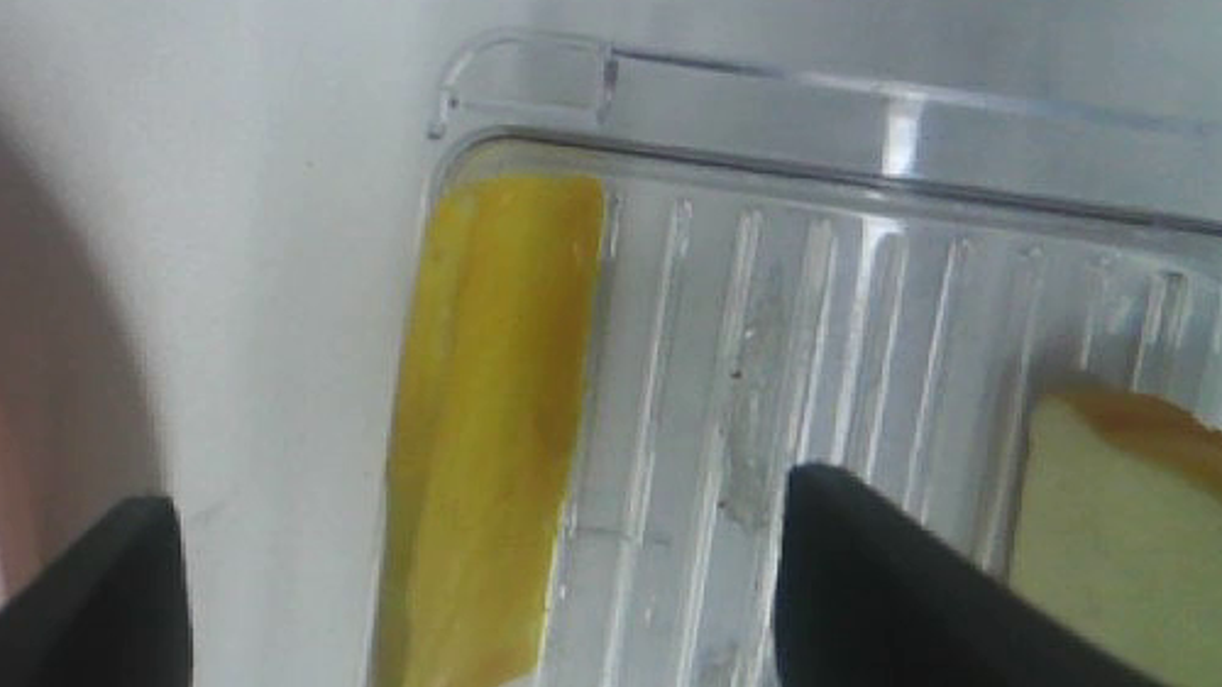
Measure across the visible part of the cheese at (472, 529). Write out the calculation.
True size ≈ 2.8 cm
Opposite edges: (386, 517), (555, 541)
Apparent size = sqrt((555 - 386)^2 + (541 - 517)^2) = 171 px
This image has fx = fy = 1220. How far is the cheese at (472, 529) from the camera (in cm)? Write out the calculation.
Depth = focal length * true size / apparent size = 1220 * 2.8 / 171 = 20.0 cm
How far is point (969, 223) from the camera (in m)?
0.192
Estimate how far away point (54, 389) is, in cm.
19.9
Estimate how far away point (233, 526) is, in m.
0.201
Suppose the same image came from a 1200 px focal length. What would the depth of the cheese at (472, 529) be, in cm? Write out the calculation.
Depth = focal length * true size / apparent size = 1200 * 2.8 / 171 = 19.6 cm
